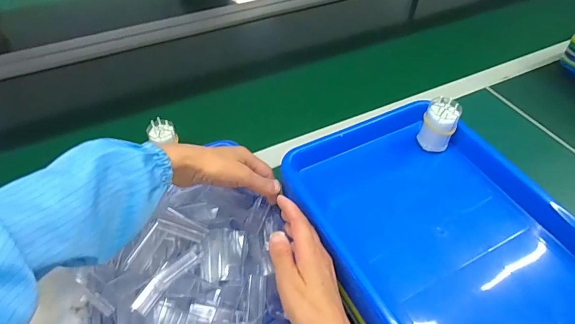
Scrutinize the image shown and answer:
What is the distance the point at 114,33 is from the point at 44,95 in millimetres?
746

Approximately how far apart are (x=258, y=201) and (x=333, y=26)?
1480 mm

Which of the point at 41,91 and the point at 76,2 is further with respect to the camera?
the point at 76,2

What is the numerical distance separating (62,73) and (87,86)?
0.096 m

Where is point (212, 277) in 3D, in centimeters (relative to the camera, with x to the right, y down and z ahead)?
(-8.2, 12.6, 41.7)

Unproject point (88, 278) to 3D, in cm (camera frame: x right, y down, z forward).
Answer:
(-19.9, 11.6, 38.3)

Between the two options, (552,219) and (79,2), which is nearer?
(552,219)

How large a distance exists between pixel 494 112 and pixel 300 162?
48.5 cm

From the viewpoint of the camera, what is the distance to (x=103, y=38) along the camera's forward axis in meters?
0.850

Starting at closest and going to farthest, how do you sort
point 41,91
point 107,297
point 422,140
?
point 107,297, point 422,140, point 41,91

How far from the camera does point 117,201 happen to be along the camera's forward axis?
0.319 m

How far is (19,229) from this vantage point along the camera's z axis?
25.5 cm

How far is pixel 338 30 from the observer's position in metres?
1.782

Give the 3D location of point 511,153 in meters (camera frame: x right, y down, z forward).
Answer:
(0.430, -0.016, 0.732)

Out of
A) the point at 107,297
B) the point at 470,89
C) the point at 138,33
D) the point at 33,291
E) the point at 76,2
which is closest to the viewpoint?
the point at 33,291

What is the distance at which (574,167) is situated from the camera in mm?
641

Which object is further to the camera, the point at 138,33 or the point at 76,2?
the point at 76,2

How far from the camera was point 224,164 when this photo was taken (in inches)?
15.71

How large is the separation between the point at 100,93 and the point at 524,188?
1.495 meters

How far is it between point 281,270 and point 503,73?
66.4 centimetres

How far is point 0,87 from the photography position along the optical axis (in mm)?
1315

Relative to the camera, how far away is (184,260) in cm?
40.6

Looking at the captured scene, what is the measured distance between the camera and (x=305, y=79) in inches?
31.26
